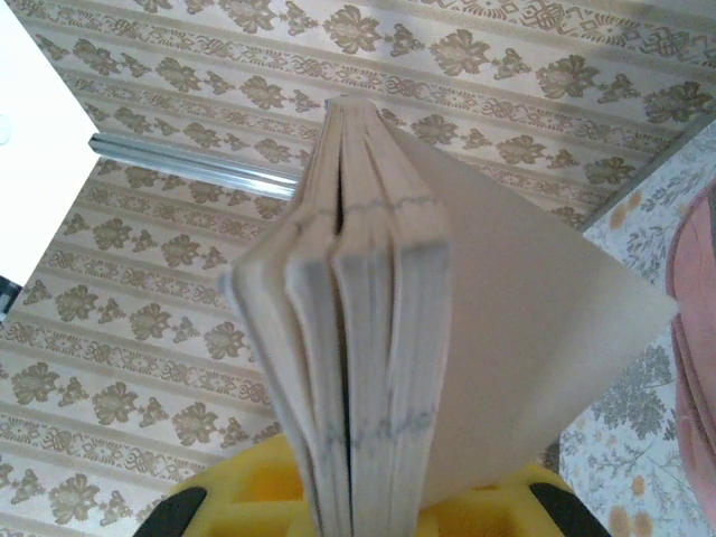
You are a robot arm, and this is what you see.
Query: depth of the point at (199, 378)
Result: About 73.1 centimeters from the camera.
Query: I want to know how far the point at (140, 366) is from the point at (572, 308).
Result: Estimated: 79.3 centimeters.
Query: Looking at this photo, would you say the point at (633, 389) is nearer to the camera than the point at (572, 308)? Yes or no?
Result: No
Query: Can you tell how far the point at (477, 122) is from the camera?
Result: About 63.2 centimeters.
Query: Estimate the camera's range to the point at (140, 366).
Result: About 73.2 centimeters.
Query: how far the point at (486, 395) from the point at (477, 122)
Result: Looks like 63.0 centimeters.
